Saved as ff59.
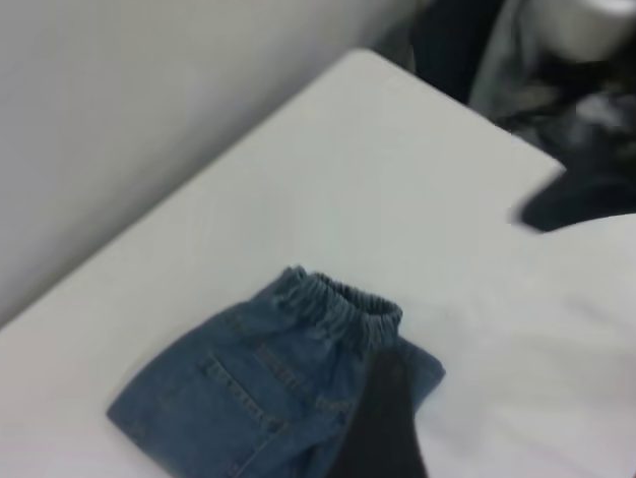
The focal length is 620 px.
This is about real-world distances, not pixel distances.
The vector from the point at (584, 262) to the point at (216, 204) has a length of 431mm.
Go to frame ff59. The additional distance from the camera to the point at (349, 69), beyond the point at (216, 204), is 167mm.
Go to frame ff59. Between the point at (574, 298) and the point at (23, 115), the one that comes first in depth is the point at (23, 115).
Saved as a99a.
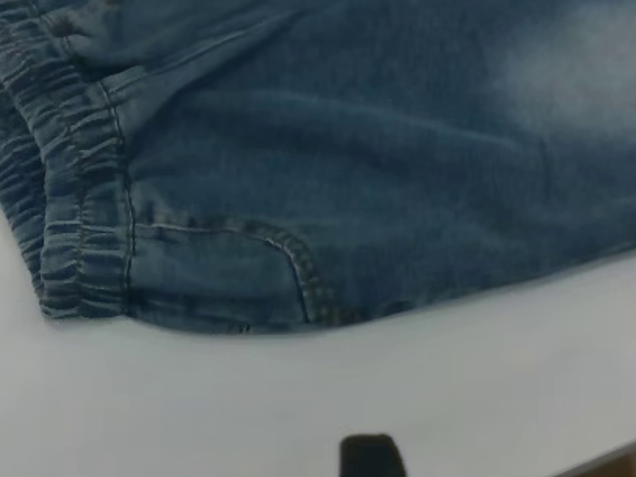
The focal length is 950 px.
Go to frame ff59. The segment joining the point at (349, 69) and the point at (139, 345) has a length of 502mm.
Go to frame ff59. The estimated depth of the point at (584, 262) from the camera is 716mm.
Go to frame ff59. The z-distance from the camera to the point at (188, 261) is 684mm.
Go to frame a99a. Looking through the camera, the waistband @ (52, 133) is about 487mm away.
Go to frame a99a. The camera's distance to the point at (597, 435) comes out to 432mm.
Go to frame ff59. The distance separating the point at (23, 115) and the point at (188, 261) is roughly 236mm.
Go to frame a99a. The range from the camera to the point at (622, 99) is 503mm.
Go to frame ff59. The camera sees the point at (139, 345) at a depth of 620mm.
